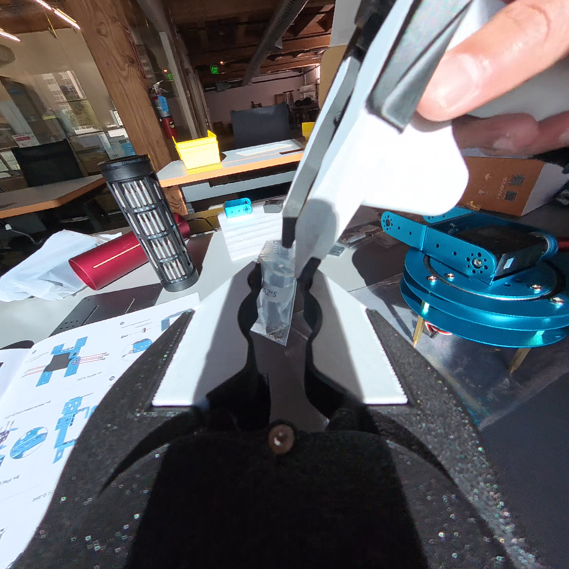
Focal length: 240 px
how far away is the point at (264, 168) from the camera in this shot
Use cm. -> 133.4 cm
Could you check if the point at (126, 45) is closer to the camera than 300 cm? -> yes
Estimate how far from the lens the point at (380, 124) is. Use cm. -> 7.4 cm
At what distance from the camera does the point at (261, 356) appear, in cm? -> 24.6 cm
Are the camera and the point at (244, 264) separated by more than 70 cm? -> no
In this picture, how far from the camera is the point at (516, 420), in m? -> 0.170 m
